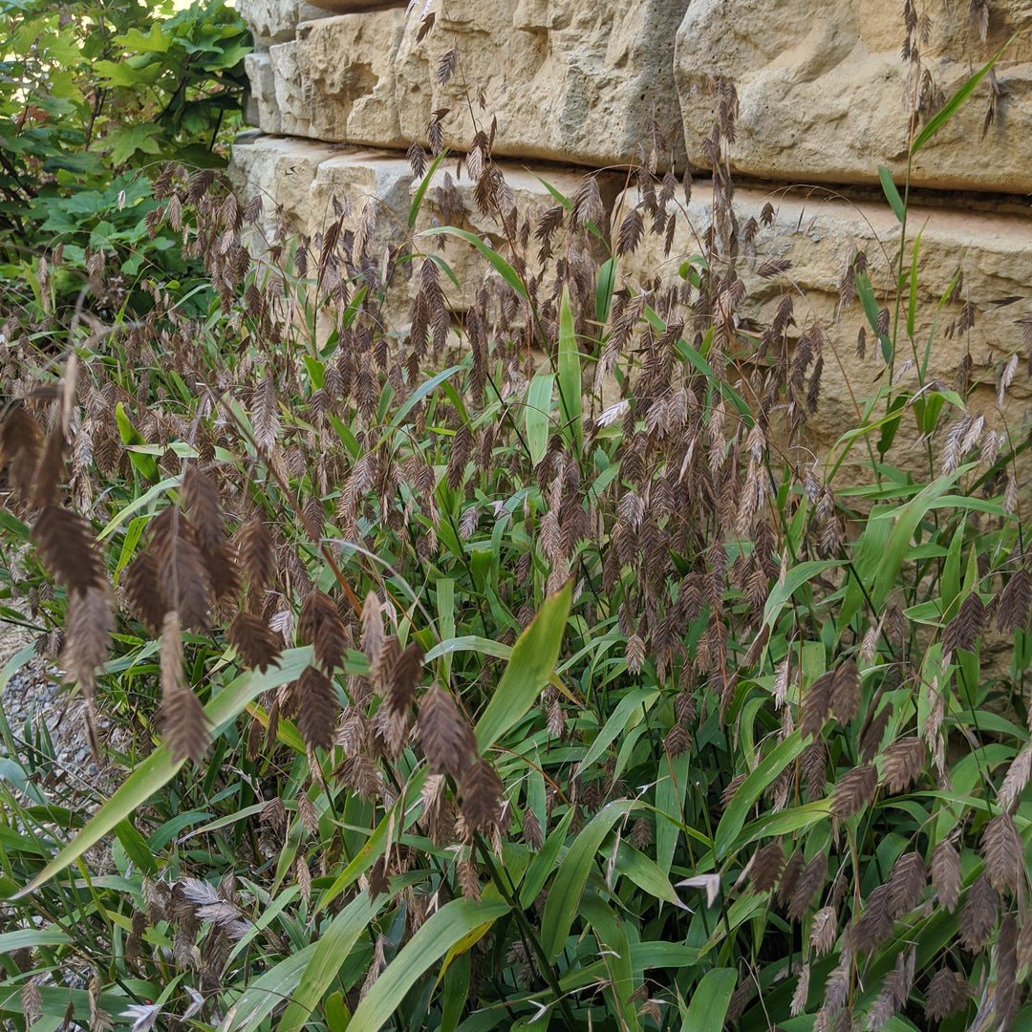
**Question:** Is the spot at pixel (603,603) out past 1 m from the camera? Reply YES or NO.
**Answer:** NO

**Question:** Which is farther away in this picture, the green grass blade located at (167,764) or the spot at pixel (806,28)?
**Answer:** the spot at pixel (806,28)

